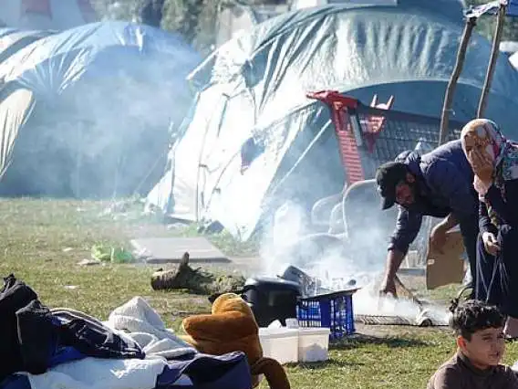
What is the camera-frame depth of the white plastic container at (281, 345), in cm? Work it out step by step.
Opposite edges: (260, 343), (298, 343)
Actual size across the line of sight ≈ 22.9 cm
Apparent size = 298 − 260 = 38 px
Focal length ≈ 2630 px
Depth = focal length × actual size / apparent size = 2630 × 22.9 / 38 = 1584.9 cm
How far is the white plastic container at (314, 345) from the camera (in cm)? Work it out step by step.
Opposite edges: (313, 327), (313, 362)
Actual size across the line of sight ≈ 21.6 cm
Apparent size = 362 − 327 = 35 px
Depth = focal length × actual size / apparent size = 2630 × 21.6 / 35 = 1623.1 cm
